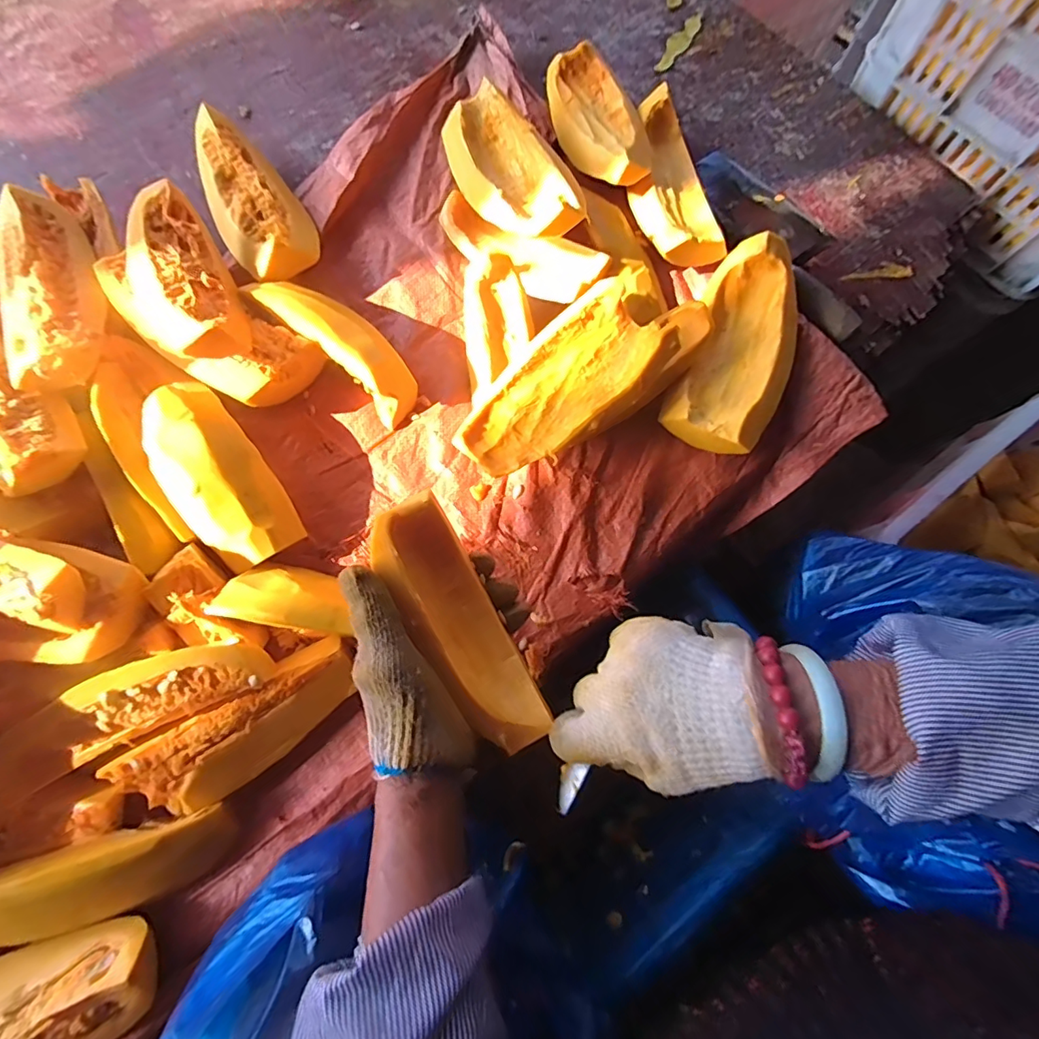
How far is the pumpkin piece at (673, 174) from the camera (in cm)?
50.6
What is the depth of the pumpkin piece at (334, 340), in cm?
42.6
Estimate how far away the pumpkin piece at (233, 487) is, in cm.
39.9
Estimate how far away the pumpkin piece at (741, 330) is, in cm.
46.3
